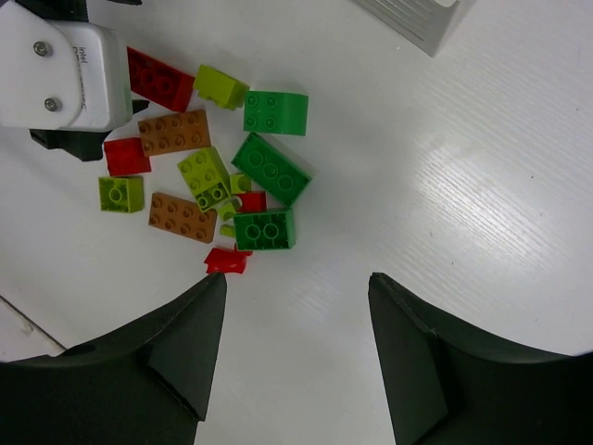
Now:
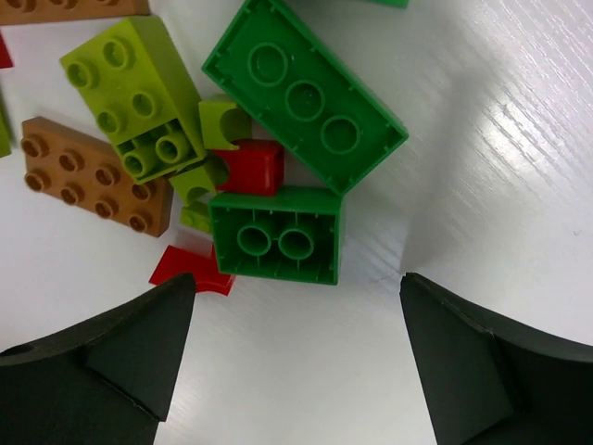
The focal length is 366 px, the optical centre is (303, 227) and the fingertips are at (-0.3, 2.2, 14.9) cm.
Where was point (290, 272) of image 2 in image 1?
[269, 246]
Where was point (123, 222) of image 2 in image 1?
[192, 237]
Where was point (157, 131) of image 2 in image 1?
[213, 187]
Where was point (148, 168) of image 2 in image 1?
[208, 203]
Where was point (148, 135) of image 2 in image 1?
[209, 189]
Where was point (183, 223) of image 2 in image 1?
[220, 234]
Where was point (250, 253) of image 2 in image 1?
[251, 238]
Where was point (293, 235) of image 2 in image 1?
[269, 227]
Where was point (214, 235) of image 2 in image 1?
[235, 230]
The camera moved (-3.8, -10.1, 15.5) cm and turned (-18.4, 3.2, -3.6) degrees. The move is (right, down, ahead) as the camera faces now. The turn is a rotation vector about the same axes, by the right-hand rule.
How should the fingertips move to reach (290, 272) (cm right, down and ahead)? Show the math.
Match in image 1: (269, 246)
Lens distortion: small
Corrected for the turn = (269, 246) rotated by (18.4, -3.2, 3.6) degrees = (249, 123)
Shift in y = 123 - 272 = -149 px
Pixels from centre = 123 - 227 = -104 px
Depth = (focal length * move down - pixels from centre * move ahead) / shift = (366 * (-10.1) - (-104) * 15.5) / (-149) = (-3696.6 - (-1612)) / (-149) = -2084.6 / (-149) = 14.0 cm
Right of the camera = (x - centre x) * depth / focal length = (290 - 303) * 14.0 / 366 = -0.5 cm
Down from the camera = (y - centre y) * depth / focal length = (272 - 227) * 14.0 / 366 = 1.7 cm
From the fingertips = (right, down, depth) - fingertips = (-0.5, 1.7, 14.0) - (-0.3, 2.2, 14.9) = (-0.2, -0.5, -0.9) cm
Is that point where the fingertips would close? yes
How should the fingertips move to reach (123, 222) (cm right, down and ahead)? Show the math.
Match in image 1: (192, 237)
Lens distortion: small
Corrected for the turn = (192, 237) rotated by (18.4, -3.2, 3.6) degrees = (167, 107)
Shift in y = 107 - 222 = -115 px
Pixels from centre = 107 - 227 = -120 px
Depth = (focal length * move down - pixels from centre * move ahead) / shift = (366 * (-10.1) - (-120) * 15.5) / (-115) = (-3696.6 - (-1860)) / (-115) = -1836.6 / (-115) = 16.0 cm
Right of the camera = (x - centre x) * depth / focal length = (123 - 303) * 16.0 / 366 = -7.9 cm
Down from the camera = (y - centre y) * depth / focal length = (222 - 227) * 16.0 / 366 = -0.2 cm
From the fingertips = (right, down, depth) - fingertips = (-7.9, -0.2, 16.0) - (-0.3, 2.2, 14.9) = (-7.6, -2.4, 1.1) cm
Is that point where the fingertips would close? no
